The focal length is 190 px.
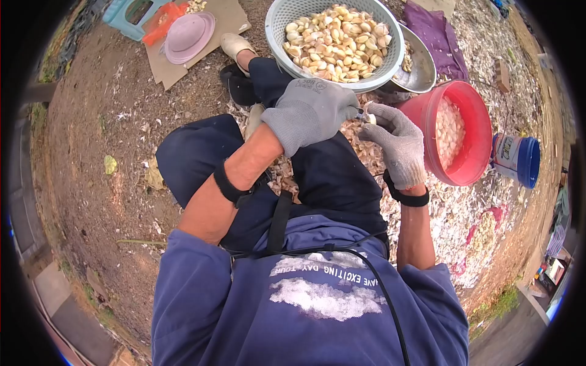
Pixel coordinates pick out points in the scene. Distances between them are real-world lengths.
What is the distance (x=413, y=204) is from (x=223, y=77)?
0.731m

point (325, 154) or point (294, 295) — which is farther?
point (325, 154)

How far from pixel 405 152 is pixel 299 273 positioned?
23.7 cm

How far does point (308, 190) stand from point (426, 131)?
0.343 m

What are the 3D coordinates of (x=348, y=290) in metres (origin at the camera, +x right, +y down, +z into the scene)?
(0.071, 0.141, 0.221)

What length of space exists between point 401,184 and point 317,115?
0.601ft

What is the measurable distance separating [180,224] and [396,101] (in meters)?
0.843

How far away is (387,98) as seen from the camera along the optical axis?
661 millimetres

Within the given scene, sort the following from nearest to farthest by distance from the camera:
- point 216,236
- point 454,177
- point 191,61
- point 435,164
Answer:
point 216,236 → point 435,164 → point 454,177 → point 191,61

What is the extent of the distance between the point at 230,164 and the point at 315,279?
0.627ft

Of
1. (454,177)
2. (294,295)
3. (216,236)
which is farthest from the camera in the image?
(454,177)

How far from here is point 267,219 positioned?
38.5 centimetres

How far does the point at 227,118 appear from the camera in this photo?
0.506 m

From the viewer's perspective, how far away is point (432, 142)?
14.50 inches

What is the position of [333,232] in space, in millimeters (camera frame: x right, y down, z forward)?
(72, 90, 358)

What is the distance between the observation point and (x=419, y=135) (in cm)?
25.6

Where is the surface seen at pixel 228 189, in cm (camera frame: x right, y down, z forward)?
(-9.3, 0.3, 24.5)

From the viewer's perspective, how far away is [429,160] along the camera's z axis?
0.407 meters

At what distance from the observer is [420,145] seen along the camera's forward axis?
0.257 metres

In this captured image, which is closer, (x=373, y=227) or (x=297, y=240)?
(x=297, y=240)

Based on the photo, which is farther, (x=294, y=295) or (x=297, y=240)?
(x=297, y=240)

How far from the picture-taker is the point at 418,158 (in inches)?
9.98

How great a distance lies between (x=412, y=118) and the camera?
1.467 ft
